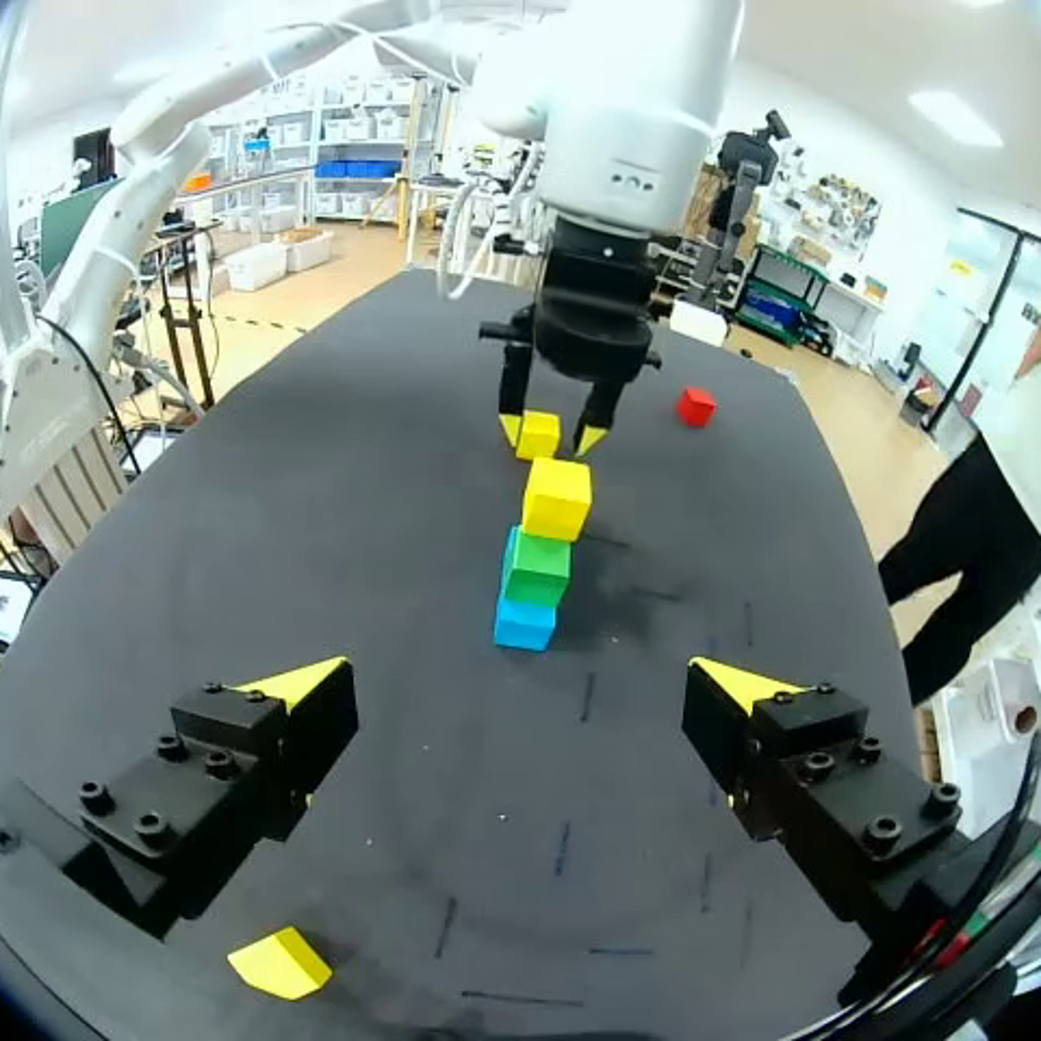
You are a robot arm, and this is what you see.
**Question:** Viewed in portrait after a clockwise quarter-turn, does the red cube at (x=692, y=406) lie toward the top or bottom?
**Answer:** Bottom

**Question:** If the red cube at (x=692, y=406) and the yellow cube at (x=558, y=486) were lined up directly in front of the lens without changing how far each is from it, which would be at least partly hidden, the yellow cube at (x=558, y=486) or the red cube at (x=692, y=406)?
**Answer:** The red cube

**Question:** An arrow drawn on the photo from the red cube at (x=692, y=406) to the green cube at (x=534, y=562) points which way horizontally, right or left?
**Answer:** Left

